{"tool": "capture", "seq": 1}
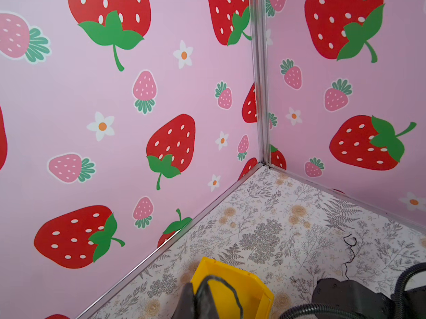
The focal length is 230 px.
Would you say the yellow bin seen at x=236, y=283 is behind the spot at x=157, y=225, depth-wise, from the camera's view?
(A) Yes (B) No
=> B
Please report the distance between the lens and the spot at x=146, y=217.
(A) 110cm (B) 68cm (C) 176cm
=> B
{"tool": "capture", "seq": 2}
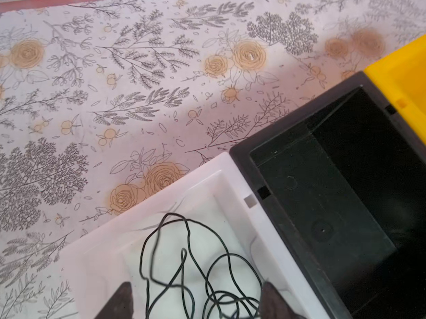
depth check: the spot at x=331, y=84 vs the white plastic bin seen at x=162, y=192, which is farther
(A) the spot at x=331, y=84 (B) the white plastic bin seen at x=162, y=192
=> A
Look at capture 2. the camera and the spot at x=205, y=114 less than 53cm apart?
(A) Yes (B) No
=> A
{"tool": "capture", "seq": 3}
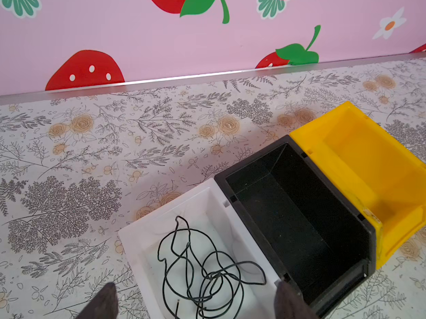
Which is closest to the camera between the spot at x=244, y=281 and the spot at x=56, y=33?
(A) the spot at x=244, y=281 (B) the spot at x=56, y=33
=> A
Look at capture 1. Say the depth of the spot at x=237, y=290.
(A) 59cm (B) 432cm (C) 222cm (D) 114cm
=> A
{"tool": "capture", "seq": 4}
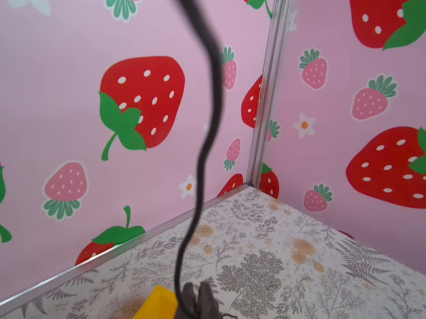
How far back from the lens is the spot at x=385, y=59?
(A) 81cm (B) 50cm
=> B
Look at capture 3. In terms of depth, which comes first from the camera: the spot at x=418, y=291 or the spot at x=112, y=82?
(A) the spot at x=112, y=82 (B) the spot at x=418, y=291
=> B
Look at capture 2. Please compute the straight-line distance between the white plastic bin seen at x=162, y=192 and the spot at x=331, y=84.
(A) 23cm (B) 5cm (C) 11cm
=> A
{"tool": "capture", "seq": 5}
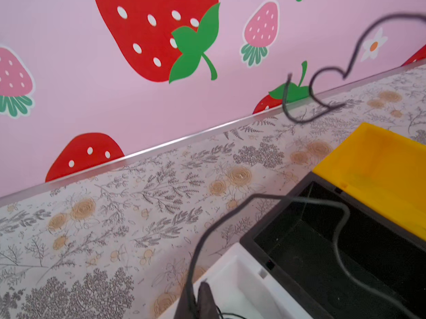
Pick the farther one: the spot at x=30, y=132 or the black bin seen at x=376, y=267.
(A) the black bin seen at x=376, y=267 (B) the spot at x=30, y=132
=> B
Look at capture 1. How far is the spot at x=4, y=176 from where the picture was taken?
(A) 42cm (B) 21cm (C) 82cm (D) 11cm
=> A
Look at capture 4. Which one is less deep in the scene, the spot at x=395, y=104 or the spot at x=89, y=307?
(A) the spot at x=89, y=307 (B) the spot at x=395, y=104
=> A
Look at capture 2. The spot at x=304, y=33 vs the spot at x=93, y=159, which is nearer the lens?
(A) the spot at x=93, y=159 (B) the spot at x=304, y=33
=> A
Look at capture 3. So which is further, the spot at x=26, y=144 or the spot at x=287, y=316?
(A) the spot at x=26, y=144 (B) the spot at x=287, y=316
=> A
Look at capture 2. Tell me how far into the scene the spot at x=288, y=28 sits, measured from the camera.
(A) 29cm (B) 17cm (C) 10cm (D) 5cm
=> A
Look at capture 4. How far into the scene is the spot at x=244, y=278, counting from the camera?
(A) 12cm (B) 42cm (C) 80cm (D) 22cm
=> B
